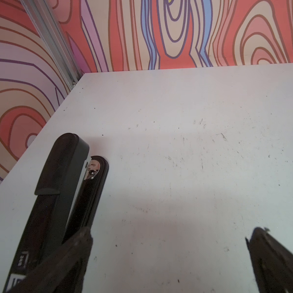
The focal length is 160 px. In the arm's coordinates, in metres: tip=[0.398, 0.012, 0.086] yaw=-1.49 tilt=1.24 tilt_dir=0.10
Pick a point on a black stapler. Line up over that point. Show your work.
Black stapler: at (61, 177)
Where the gripper would land: (176, 264)
Gap right in the image ≈ -0.104 m
Gap up in the image ≈ 0.057 m
Image right, in the arm's axes = (cos(yaw), sin(yaw)) = (cos(-1.49), sin(-1.49)) = (0.081, -0.997)
Image up, in the arm's axes = (-sin(yaw), cos(yaw)) = (0.997, 0.081)
Move = gap right × image right + gap up × image up = -0.104 × (0.081, -0.997) + 0.057 × (0.997, 0.081) = (0.048, 0.108) m
New position = tip + move = (0.398, 0.012) + (0.048, 0.108) = (0.446, 0.120) m
Distance to move = √(0.048² + 0.108²) = 0.118 m
Lined up already (within 0.02 m)? 0.118 ≥ 0.02, so no
